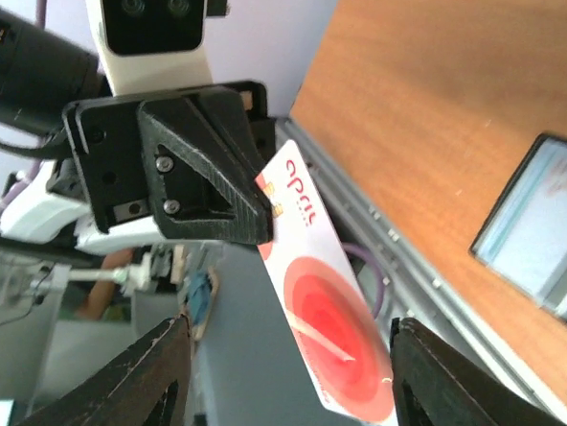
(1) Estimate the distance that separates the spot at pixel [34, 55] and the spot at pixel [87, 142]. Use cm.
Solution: It's about 9.0 cm.
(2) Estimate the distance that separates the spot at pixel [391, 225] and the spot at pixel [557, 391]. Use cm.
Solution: It's about 19.3 cm.
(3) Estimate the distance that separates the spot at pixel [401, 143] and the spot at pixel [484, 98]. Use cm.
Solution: It's about 9.5 cm.
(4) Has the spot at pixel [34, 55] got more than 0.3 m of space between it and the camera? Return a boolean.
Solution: False
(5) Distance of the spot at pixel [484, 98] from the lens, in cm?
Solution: Estimated at 31.4 cm.
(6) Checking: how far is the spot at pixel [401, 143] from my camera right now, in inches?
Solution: 15.5 in, roughly.
